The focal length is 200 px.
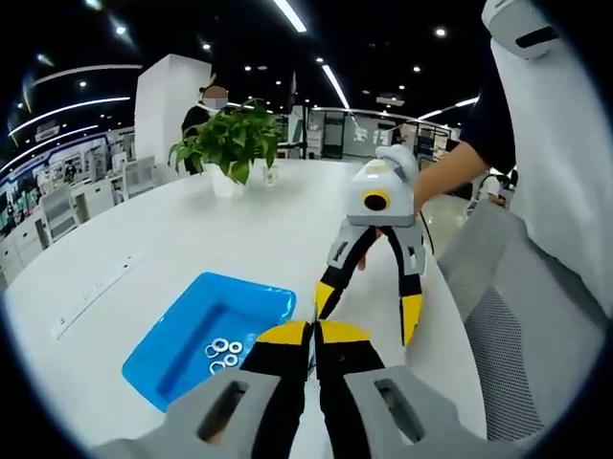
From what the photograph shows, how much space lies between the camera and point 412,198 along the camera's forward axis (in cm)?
19.6

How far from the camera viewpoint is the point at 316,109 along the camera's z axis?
496.3 centimetres

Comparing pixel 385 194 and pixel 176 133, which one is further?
pixel 176 133

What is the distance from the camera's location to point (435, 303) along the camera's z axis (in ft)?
0.820

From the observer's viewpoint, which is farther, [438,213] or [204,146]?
[438,213]

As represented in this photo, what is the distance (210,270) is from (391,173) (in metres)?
0.302

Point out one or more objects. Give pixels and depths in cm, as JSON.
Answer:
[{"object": "potted plant", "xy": [232, 147], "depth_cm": 54.3}, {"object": "container", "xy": [173, 359], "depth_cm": 14.6}]

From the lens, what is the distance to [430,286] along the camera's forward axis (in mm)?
287

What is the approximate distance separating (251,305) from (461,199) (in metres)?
6.017

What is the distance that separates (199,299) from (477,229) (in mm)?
463

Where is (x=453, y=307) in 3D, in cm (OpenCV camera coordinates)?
(22.0, 11.9, 23.7)

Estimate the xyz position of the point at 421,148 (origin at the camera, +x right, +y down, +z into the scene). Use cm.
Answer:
(314.9, -231.3, 474.6)

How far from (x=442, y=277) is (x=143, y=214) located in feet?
2.775

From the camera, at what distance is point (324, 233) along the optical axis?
0.449 m

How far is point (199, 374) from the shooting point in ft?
0.470

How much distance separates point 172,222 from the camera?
18.44 inches

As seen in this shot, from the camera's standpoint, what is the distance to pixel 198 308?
0.665ft

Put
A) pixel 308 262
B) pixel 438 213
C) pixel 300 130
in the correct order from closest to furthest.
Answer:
pixel 308 262 → pixel 300 130 → pixel 438 213
